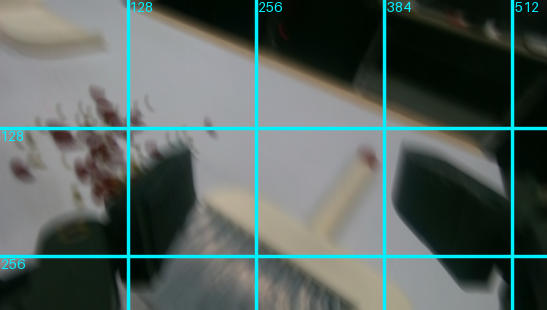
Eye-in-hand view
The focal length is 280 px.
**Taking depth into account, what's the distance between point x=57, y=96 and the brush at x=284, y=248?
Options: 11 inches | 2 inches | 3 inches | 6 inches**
11 inches

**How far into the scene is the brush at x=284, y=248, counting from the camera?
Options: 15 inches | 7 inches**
7 inches

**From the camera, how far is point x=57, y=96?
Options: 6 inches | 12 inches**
12 inches

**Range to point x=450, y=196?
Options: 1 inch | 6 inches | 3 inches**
3 inches

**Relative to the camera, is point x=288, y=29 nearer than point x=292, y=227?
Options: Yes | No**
No

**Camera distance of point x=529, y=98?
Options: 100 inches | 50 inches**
50 inches

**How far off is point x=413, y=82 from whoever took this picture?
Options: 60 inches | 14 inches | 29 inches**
60 inches

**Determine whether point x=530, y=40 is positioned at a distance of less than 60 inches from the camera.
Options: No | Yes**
Yes

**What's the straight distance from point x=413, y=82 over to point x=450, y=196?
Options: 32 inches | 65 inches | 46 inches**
65 inches

